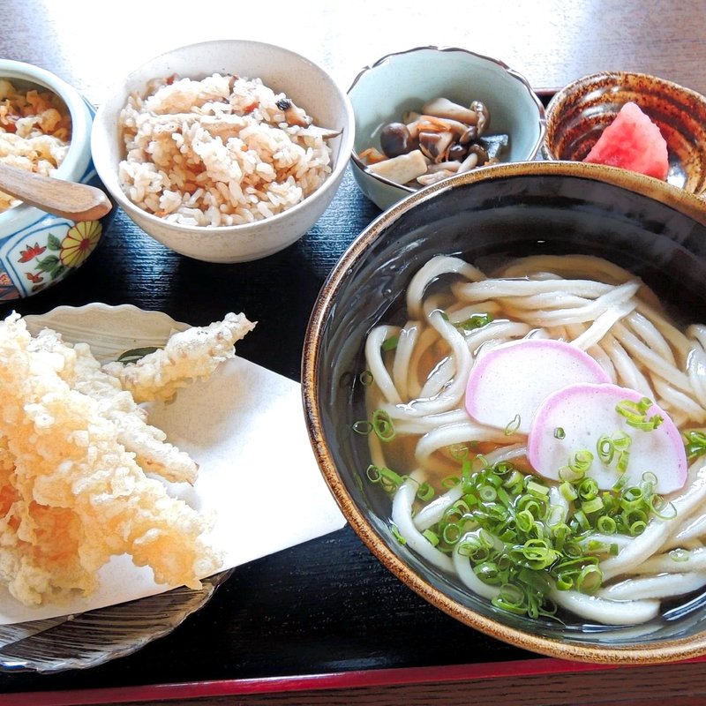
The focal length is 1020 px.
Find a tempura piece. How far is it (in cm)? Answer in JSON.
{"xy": [119, 410], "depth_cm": 38.3}
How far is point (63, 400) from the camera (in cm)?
35.9
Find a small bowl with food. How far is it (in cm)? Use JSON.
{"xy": [224, 147], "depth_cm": 42.8}
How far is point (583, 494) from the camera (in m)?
0.36
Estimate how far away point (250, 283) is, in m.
0.45
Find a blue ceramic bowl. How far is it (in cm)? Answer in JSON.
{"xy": [450, 84], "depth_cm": 50.0}
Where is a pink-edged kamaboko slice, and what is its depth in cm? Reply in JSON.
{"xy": [606, 438], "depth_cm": 37.1}
